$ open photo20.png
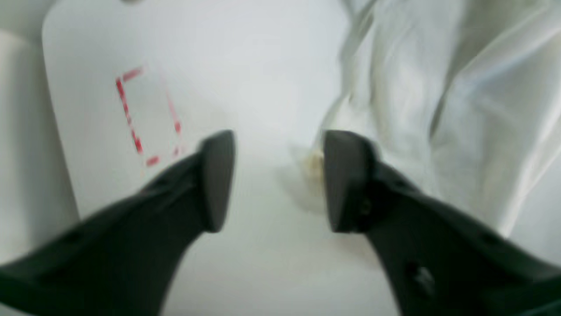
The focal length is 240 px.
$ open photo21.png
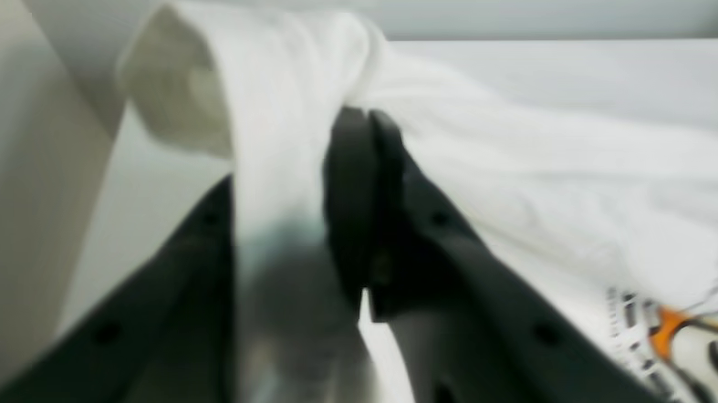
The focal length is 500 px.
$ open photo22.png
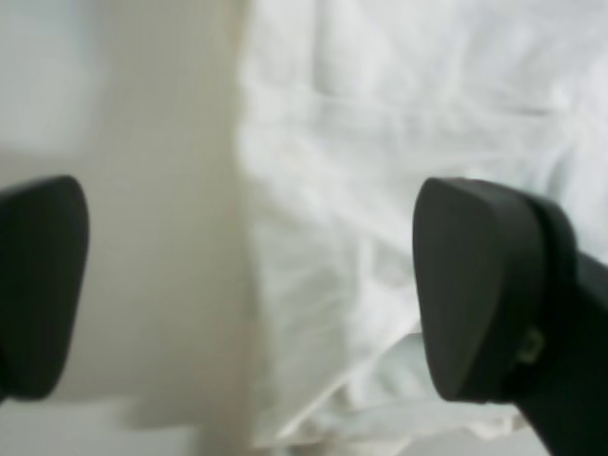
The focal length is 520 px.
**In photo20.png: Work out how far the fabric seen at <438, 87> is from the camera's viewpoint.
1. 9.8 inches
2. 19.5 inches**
1

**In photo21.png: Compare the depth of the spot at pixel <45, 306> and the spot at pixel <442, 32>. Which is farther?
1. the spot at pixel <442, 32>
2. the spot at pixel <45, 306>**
2

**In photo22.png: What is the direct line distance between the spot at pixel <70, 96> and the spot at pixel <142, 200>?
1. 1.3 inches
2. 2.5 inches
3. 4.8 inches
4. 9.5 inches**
1

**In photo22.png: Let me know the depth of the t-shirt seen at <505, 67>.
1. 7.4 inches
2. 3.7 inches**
1

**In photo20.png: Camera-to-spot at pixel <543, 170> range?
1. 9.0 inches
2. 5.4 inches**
1

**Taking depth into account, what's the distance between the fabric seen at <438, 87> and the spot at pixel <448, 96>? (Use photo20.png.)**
0.5 inches

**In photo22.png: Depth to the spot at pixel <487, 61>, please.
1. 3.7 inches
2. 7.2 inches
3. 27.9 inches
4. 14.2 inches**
2

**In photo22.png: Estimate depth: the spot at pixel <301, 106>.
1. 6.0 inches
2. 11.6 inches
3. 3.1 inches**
1

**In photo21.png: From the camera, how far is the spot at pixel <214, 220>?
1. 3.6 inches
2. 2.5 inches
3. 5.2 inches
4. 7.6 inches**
1

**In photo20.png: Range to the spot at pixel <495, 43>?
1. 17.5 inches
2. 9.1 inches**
2

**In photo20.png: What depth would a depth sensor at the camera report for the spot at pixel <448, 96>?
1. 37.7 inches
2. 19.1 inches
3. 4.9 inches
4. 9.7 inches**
4

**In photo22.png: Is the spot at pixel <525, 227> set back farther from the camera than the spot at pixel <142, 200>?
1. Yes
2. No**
2

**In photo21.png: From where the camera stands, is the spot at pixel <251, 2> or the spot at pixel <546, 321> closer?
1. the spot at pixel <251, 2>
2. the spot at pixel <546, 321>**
2

